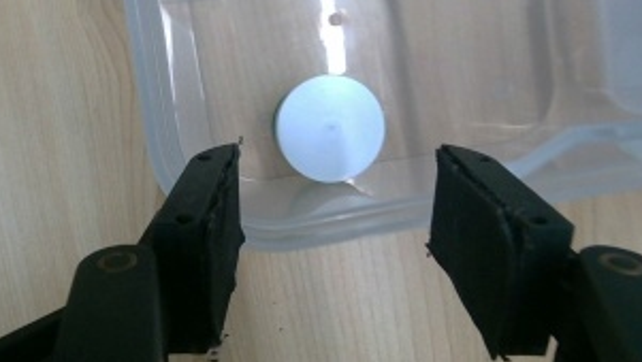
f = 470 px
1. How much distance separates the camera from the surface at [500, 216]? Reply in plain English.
Maybe 7.5 centimetres.
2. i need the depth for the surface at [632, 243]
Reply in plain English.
About 25.8 centimetres from the camera.
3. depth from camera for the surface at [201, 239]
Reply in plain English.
Approximately 7.2 centimetres.
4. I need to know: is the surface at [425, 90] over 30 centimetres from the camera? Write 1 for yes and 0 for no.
0
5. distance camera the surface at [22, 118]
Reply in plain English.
20.6 centimetres.
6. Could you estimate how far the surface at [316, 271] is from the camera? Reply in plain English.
23.5 centimetres.
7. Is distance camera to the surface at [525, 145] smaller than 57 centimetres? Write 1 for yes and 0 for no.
1
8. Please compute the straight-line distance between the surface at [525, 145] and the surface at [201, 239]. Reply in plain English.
That's roughly 21.2 centimetres.
